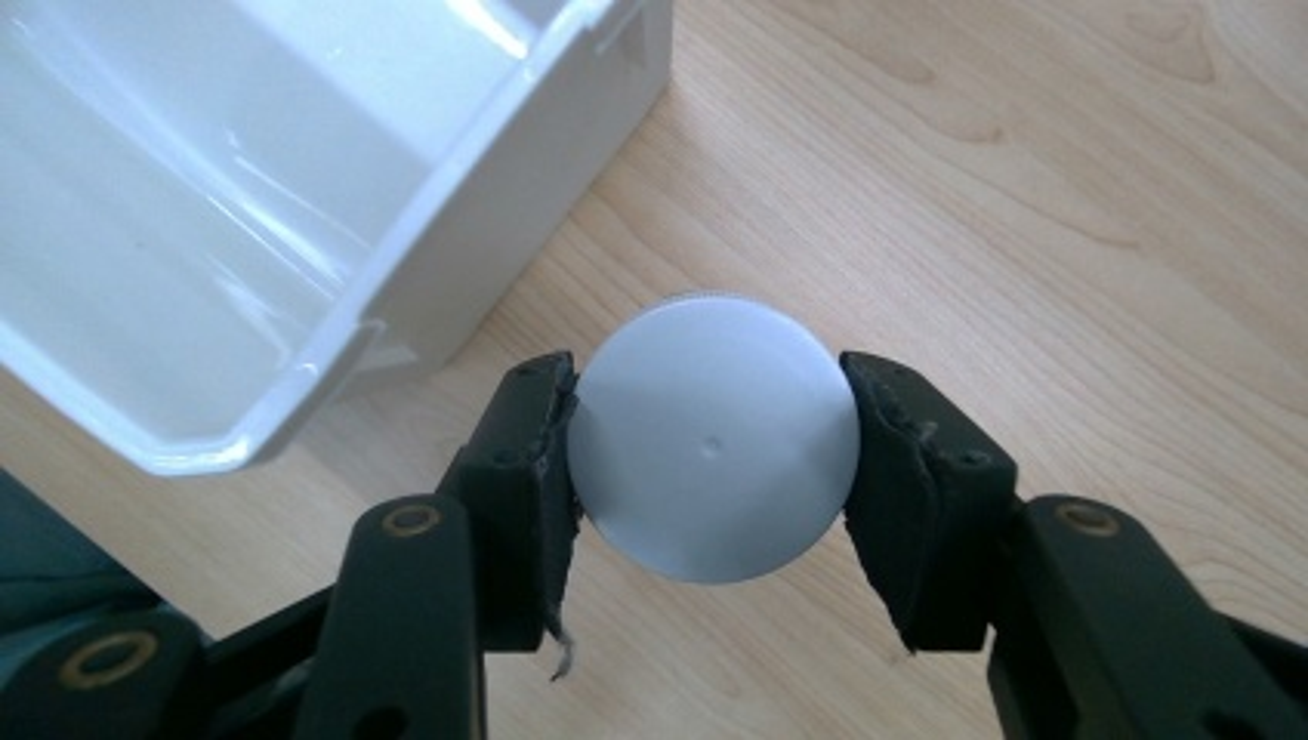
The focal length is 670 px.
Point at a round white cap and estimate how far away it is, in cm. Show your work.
Position in the image: (714, 423)
Endpoints: (610, 542), (813, 339)
Size in the image = √((813 - 610)² + (542 - 339)²) = 287 px
Real size ≈ 4.0 cm
Distance = focal length · real size / size in the image = 670 · 4.0 / 287 = 9.3 cm
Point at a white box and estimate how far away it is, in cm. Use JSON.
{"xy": [297, 168], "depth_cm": 25.7}
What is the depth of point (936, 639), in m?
0.08
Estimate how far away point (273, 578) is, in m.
0.27
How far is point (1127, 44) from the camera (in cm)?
24.0
